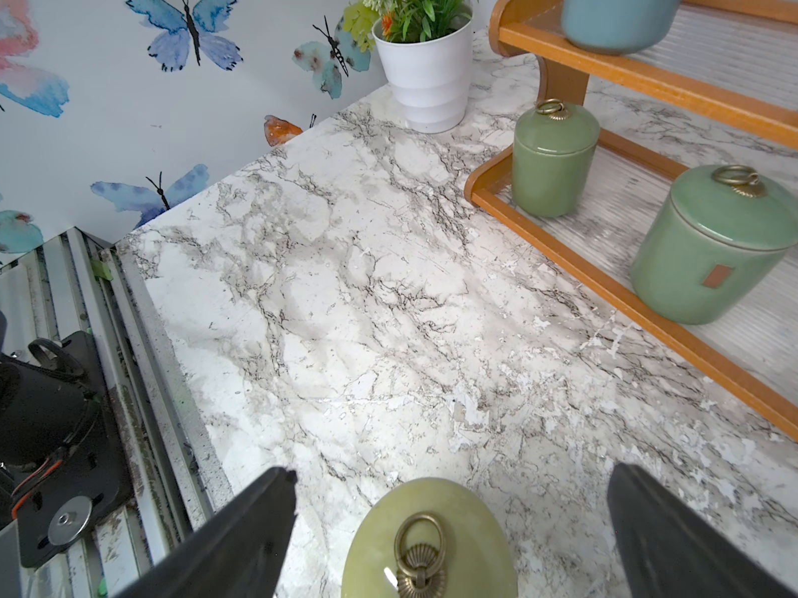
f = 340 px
Which direction along the image's vertical axis must the gripper shift to point at the yellow-green canister @ column 428, row 543? Reply in plain English. It's down.
would 1 centimetre of forward travel leave the gripper short of the yellow-green canister @ column 428, row 543
(Y/N) Y
How much left-right adjustment before the fingers are lined up with the yellow-green canister @ column 428, row 543? Reply in plain English. Approximately 0.7 centimetres to the left.
